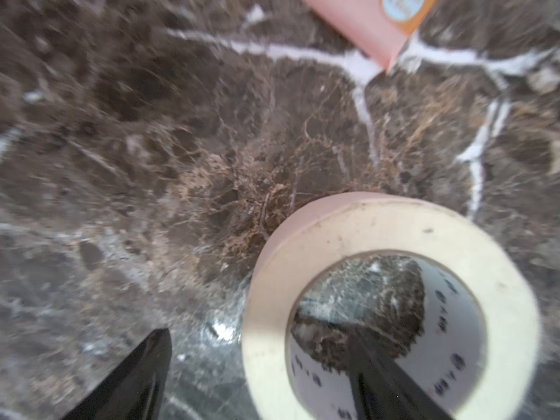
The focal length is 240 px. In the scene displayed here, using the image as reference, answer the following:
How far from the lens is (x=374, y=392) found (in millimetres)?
83

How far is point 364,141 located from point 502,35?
0.241ft

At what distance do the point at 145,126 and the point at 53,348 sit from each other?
144mm

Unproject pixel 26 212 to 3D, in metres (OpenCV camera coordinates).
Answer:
(-0.148, 0.001, 0.124)

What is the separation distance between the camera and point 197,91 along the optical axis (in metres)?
0.117

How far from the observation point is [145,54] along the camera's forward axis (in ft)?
0.374

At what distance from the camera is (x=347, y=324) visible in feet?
0.445

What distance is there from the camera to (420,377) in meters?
0.122

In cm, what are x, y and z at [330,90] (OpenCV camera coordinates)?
(2.4, -5.5, 11.9)

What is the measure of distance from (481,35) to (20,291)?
0.921 ft

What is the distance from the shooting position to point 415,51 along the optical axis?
4.61 inches

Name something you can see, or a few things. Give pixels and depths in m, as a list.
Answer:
- table (147, 145): 0.120 m

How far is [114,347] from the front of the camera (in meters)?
0.136

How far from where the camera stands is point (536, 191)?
127mm

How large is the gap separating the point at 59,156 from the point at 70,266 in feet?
0.197

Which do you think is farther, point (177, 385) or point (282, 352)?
point (177, 385)

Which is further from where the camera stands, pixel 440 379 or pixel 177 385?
pixel 177 385
